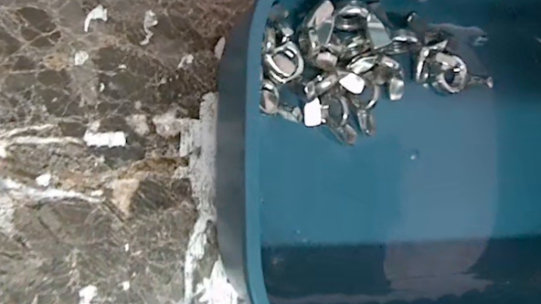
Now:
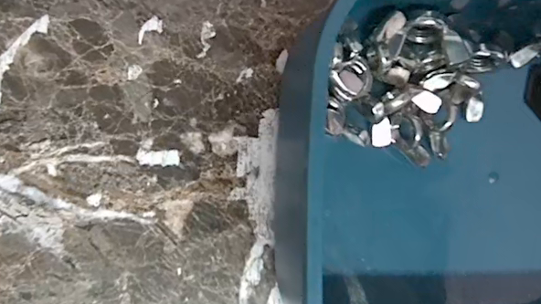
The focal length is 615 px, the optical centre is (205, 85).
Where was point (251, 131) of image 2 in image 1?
[193, 113]
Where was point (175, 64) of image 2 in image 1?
[119, 50]
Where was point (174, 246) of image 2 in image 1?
[121, 224]
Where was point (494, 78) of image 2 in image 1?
[411, 60]
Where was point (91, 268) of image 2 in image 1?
[41, 246]
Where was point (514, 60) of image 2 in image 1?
[428, 44]
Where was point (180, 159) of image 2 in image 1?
[126, 140]
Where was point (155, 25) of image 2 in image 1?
[100, 13]
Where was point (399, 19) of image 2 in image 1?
[327, 8]
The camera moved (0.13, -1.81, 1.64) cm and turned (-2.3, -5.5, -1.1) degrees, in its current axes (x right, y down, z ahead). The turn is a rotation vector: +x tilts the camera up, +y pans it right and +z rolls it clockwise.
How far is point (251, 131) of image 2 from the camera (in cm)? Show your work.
Match in image 1: (193, 113)
Lens distortion: small
Corrected for the turn = (193, 113) rotated by (2.3, 5.5, 1.1) degrees = (252, 89)
Disparity in y = 89 − 131 = -42 px
Pixels from centre = 89 − 85 = 4 px
Depth = (focal length × move down − pixels from centre × move ahead) ÷ disparity = (615 × (-1.81) − 4 × 1.64) ÷ (-42) = (-1113.15 − 6.56) ÷ (-42) = -1119.71 ÷ (-42) = 26.7 cm
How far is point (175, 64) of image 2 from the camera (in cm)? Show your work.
Match in image 1: (119, 50)
Lens distortion: small
Corrected for the turn = (119, 50) rotated by (2.3, 5.5, 1.1) degrees = (179, 24)
Disparity in y = 24 − 64 = -40 px
Pixels from centre = 24 − 85 = -61 px
Depth = (focal length × move down − pixels from centre × move ahead) ÷ disparity = (615 × (-1.81) − (-61) × 1.64) ÷ (-40) = (-1113.15 − (-100.04)) ÷ (-40) = -1013.11 ÷ (-40) = 25.3 cm
